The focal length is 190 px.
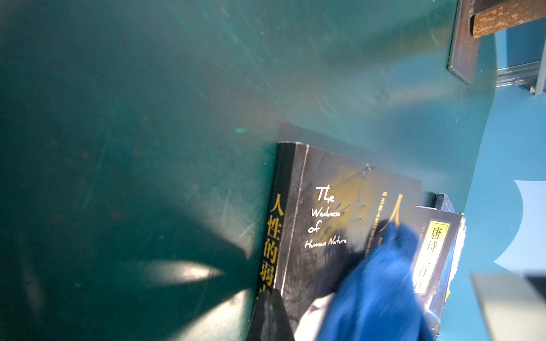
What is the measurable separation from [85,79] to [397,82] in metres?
0.200

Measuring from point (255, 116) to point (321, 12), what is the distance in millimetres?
65

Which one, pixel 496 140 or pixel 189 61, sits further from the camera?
pixel 496 140

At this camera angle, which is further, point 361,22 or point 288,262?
point 361,22

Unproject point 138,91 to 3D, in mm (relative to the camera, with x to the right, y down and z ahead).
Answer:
(-42, -25, 61)

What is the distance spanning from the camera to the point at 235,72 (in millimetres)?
78

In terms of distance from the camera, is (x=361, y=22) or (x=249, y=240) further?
(x=361, y=22)

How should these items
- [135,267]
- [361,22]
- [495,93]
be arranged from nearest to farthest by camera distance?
[135,267] → [361,22] → [495,93]

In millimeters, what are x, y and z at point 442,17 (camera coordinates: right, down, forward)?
(180, -155, 200)

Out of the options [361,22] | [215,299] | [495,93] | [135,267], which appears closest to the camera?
[135,267]

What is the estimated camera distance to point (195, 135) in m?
0.072

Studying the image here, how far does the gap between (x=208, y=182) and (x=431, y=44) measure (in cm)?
25.5

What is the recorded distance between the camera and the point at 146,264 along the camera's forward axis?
69 millimetres

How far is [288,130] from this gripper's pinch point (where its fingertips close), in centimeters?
7.3

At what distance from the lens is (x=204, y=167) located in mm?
76

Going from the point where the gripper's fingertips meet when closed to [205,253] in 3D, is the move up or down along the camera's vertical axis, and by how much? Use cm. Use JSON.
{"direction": "up", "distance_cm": 1.9}

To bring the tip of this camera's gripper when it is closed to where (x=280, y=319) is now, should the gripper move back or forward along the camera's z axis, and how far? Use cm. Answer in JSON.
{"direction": "back", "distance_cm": 2.5}

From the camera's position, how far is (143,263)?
6.8 cm

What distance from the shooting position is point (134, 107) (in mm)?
61

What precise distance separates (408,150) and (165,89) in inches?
8.97

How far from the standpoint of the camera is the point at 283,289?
0.094 m

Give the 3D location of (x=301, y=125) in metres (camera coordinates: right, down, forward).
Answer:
(0.016, -0.025, 0.103)

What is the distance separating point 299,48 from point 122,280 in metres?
0.117

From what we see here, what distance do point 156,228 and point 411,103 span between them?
0.232 metres

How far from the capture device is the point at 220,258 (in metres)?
0.087

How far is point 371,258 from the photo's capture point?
133 millimetres

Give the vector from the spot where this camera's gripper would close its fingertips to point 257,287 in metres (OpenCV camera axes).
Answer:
(-0.007, 0.006, 0.007)
